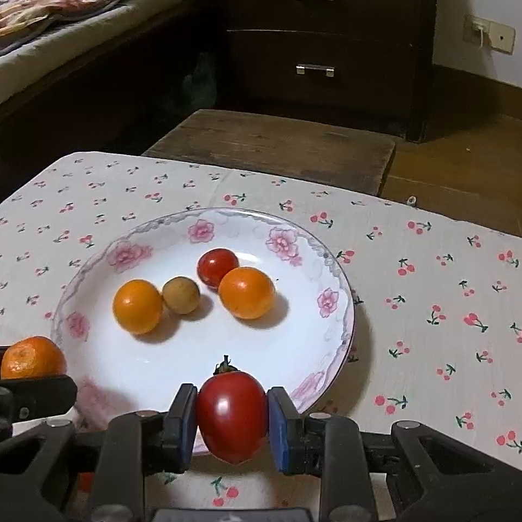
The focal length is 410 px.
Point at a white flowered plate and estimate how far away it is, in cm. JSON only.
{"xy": [297, 346], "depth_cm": 24.7}
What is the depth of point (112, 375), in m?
0.246
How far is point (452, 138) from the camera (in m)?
0.948
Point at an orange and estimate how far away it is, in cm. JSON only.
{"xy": [245, 289], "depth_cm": 24.9}
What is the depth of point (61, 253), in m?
0.346
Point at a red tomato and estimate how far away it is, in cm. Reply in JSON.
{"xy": [230, 405], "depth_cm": 13.4}
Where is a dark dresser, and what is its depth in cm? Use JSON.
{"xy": [324, 30], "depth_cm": 78.9}
